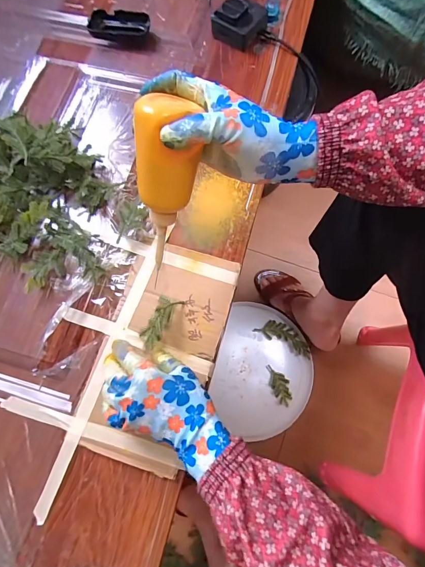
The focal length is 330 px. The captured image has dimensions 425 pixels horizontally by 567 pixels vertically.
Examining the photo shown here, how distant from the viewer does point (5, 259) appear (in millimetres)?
491

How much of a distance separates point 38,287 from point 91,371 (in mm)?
148

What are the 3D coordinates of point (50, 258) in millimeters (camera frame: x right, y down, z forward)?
(-231, -36, 468)

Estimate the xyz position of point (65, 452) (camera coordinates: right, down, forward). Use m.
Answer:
(-0.185, 0.213, 0.414)

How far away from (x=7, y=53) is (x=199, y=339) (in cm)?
62.9

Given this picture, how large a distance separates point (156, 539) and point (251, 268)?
1.905ft

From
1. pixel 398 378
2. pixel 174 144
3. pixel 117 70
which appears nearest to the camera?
pixel 174 144

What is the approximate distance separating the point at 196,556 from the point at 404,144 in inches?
31.07

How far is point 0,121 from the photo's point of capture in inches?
19.05

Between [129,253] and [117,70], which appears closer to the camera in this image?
[129,253]

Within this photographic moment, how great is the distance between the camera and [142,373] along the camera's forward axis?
1.125 ft

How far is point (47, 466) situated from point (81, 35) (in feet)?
2.297

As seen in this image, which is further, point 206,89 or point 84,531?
point 84,531

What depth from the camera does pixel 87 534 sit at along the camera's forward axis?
397mm

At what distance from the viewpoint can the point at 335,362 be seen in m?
0.771

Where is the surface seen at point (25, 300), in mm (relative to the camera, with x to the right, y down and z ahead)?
(-268, 24, 472)

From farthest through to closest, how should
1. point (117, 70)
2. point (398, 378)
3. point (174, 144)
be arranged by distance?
point (398, 378), point (117, 70), point (174, 144)

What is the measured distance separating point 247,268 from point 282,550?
24.52 inches

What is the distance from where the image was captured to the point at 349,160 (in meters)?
0.295

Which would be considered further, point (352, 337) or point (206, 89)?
point (352, 337)

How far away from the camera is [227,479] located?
0.300 metres

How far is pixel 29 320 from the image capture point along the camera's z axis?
1.526 ft

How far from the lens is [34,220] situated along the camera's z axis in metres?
0.462
